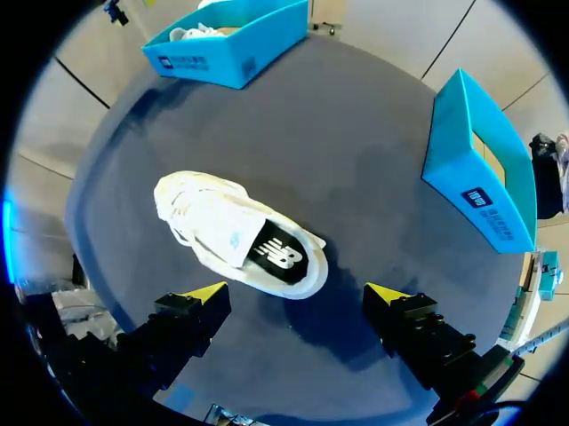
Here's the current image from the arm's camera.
**Question:** In terms of depth, which comes first from the camera: the point at 184,76 or the sneaker near 236,234?
**Answer:** The sneaker near 236,234

**Question:** Which one is closer up, the point at 194,194 or the point at 204,102?
**Answer:** The point at 194,194

**Question:** Taking depth into account, what's the distance between the sneaker near 236,234 and the point at 370,287 (millimeters)?
**Answer:** 139 mm

**Question:** Under 200 mm from the camera, the point at 233,288?
**Answer:** No

**Question:** Please compare the point at 386,267 and the point at 370,287 and say which is nearer to the camera.
**Answer:** The point at 370,287

**Question:** In this photo, does the point at 292,332 lie less than 170 mm from the point the shot was taken from?
**Answer:** No

